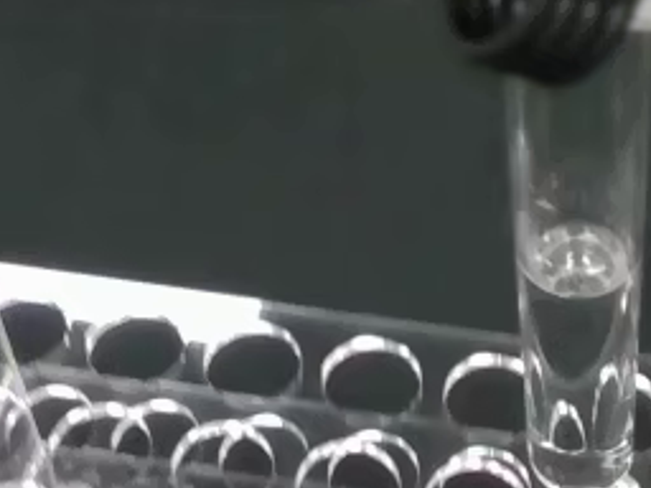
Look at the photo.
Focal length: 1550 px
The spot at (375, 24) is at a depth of 18.3 in.
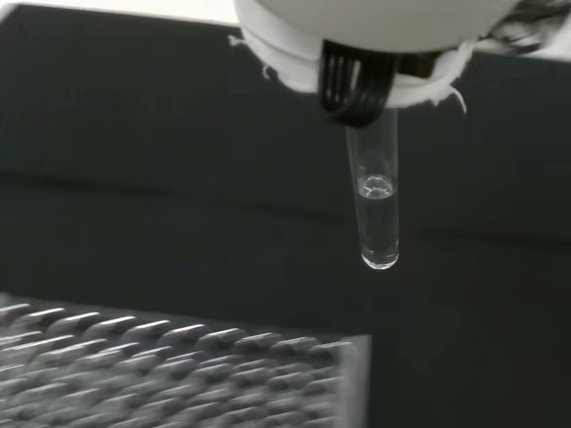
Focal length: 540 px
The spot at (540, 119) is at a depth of 25.9 in.
